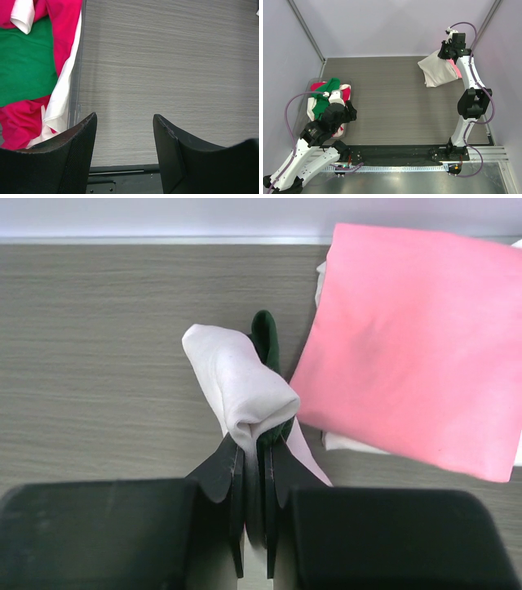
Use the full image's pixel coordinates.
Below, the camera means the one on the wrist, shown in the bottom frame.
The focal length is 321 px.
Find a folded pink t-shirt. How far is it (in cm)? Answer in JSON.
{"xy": [408, 337], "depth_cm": 30.7}
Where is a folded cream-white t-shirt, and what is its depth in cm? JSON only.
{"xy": [241, 390], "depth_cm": 12.2}
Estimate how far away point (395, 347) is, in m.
0.310
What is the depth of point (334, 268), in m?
0.326
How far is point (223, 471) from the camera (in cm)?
8.8
